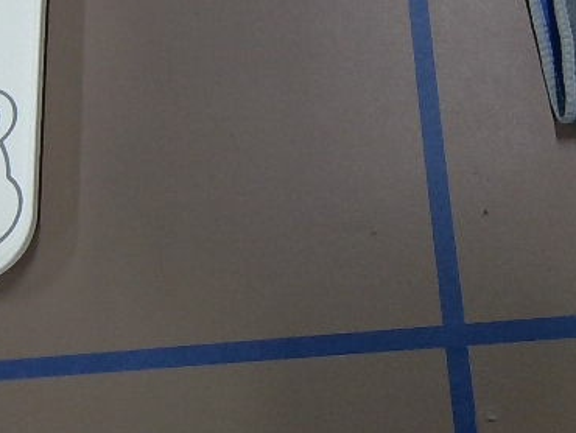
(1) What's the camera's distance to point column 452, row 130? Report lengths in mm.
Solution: 355 millimetres
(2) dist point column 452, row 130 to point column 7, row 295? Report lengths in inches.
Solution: 9.5 inches
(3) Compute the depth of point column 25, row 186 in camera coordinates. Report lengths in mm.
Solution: 383 millimetres
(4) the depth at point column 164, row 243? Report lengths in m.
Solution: 0.365 metres
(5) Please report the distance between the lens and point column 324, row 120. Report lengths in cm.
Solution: 36.7 centimetres
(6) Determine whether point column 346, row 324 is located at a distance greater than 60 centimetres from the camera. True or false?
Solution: false
